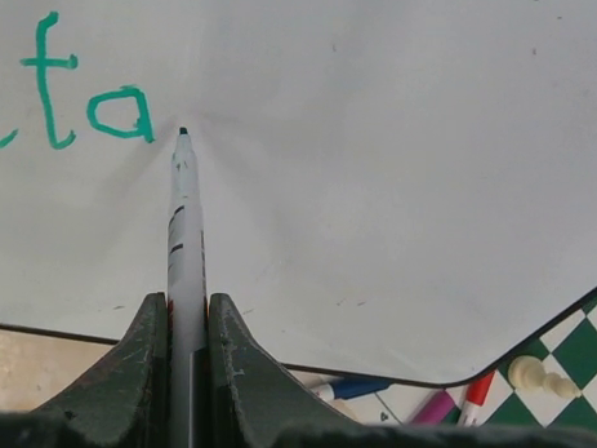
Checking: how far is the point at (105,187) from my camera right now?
210 millimeters.
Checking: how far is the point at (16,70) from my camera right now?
167 millimeters.
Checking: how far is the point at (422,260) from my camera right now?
262 millimeters.
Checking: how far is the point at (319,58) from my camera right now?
177 millimeters.
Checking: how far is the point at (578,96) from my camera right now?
200 millimeters.
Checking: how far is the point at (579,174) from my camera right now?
229 millimeters.
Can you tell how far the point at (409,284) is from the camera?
277 millimeters.
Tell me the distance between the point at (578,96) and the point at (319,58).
89 millimeters.
